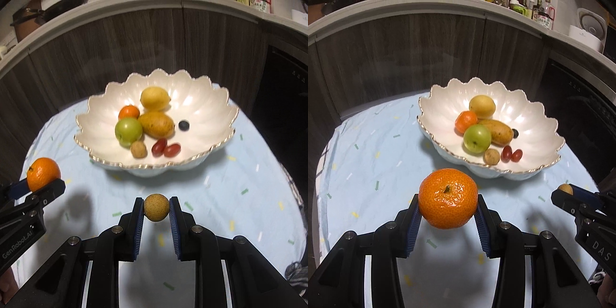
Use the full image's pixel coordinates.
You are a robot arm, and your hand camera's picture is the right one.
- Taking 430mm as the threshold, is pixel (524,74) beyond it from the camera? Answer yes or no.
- Yes
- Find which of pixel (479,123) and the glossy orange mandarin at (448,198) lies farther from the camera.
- Pixel (479,123) is further away.
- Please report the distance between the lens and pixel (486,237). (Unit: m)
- About 0.076m.
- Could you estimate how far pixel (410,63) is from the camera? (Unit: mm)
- Somewhere near 413mm.
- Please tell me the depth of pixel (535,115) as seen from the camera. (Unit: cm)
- It's roughly 31.4cm from the lens.
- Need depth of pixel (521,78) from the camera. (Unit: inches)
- I'd estimate 26.2in.
